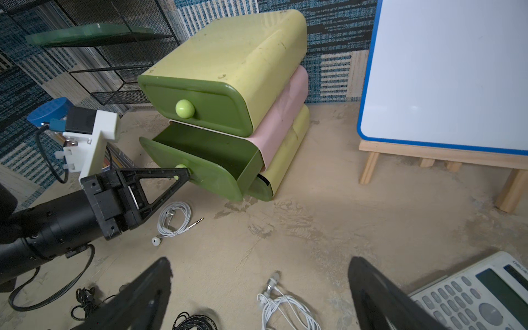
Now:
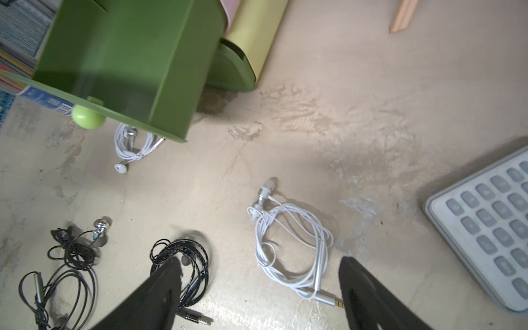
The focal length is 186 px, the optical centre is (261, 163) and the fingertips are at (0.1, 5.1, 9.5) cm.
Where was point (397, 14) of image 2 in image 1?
[362, 174]
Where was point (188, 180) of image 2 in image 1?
[210, 262]
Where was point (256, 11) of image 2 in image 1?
[279, 160]
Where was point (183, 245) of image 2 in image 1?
[200, 320]
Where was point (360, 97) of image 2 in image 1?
[341, 221]
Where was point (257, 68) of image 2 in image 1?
[274, 189]
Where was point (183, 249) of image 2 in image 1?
[201, 325]
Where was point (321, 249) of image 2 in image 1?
out of view
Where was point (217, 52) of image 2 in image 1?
[254, 180]
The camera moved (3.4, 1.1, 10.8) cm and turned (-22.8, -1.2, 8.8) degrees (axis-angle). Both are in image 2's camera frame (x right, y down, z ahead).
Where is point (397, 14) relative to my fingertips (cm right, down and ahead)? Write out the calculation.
Same point in image 1: (362, 174)
Lens distortion: small, but non-square pixels can throw off triangulation
Depth by eye ≈ 19.9 cm
Right of the camera ≈ 14.7 cm
Down from the camera ≈ -14.9 cm
From the fingertips = (right, down, depth) - fingertips = (14.7, -14.9, 19.9) - (0.1, 5.1, 9.5) = (14.6, -20.0, 10.4) cm
Would closing now pinch that exact spot? no
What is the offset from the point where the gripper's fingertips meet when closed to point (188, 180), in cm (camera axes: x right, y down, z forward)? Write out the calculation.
Same point in image 1: (210, 262)
Lens distortion: small
Without the rotation = (210, 262) rotated by (22.8, 1.2, -8.8) degrees = (228, 185)
Parallax in x = 228 - 188 = 40 px
Pixels from centre = 228 - 261 = -33 px
Depth = (focal length × move right - pixels from centre × move ahead) / parallax = (186 × 3.4 - (-33) × 10.8) / 40 = (632.4 - (-356.4)) / 40 = 988.8 / 40 = 24.7 cm
Right of the camera ≈ -9.7 cm
Down from the camera ≈ 2.1 cm
From the fingertips = (right, down, depth) - fingertips = (-9.7, 2.1, 24.7) - (0.1, 5.1, 9.5) = (-9.8, -3.0, 15.2) cm
Would closing now pinch that exact spot? no
